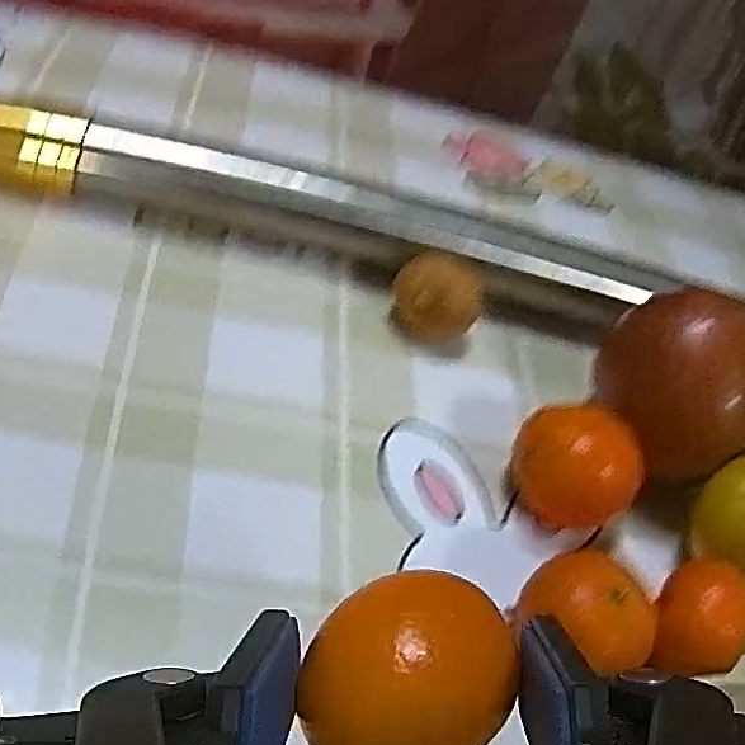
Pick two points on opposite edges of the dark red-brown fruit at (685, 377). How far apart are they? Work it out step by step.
Physical size ≈ 5.4 cm
Opposite edges: (650, 300), (725, 463)
Size in pixels = √((725 − 650)² + (463 − 300)²) = 179 px
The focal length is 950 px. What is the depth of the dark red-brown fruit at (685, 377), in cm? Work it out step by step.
Distance = focal length × physical size ÷ size in pixels = 950 × 5.4 ÷ 179 = 28.7 cm
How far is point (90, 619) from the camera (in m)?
0.209
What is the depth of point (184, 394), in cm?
26.5
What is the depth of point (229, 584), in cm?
22.9
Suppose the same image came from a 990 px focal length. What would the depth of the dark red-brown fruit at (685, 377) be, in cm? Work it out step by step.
Distance = focal length × physical size ÷ size in pixels = 990 × 5.4 ÷ 179 = 29.9 cm
